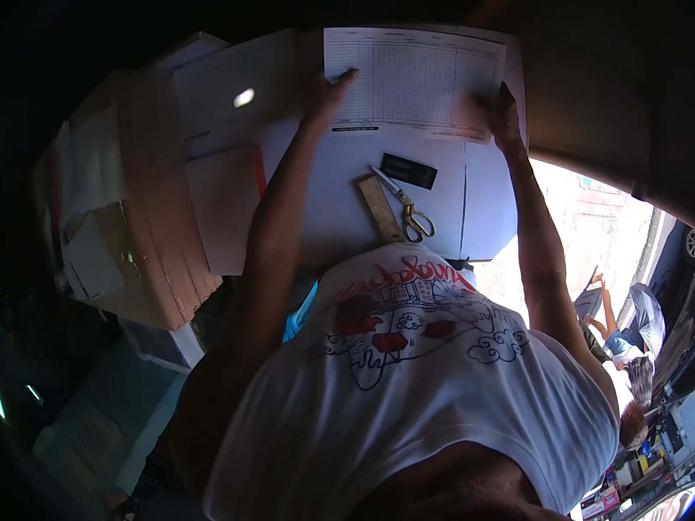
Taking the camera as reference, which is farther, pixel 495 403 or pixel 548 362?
pixel 548 362

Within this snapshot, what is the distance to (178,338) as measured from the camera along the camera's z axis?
965 millimetres

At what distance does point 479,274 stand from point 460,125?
1450mm

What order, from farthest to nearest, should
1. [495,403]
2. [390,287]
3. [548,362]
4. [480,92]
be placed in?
[480,92]
[390,287]
[548,362]
[495,403]

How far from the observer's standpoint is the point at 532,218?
1.130 feet

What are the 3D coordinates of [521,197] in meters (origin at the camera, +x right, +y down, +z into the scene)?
(0.286, -0.103, 0.364)

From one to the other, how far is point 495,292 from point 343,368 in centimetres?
182.5

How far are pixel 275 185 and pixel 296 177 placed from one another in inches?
1.37

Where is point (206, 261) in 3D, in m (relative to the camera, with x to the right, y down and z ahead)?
(-0.392, 0.005, 0.668)

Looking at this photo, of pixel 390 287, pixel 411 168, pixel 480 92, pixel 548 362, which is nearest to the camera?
pixel 548 362

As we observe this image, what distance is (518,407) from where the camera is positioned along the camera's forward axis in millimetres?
155

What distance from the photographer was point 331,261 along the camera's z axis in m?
0.699

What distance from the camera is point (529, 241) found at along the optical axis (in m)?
0.353

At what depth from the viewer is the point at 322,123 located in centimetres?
38.6

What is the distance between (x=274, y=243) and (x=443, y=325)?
0.242 m

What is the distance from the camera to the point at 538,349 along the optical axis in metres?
0.207

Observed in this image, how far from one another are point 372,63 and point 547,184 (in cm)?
178.2

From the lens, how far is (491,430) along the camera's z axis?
0.143 meters

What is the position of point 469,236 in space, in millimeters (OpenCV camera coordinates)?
(293, -56, 595)

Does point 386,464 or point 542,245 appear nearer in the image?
point 386,464

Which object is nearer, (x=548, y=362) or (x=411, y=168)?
(x=548, y=362)

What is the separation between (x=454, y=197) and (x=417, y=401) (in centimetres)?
49.7

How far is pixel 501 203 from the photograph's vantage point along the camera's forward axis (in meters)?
0.557
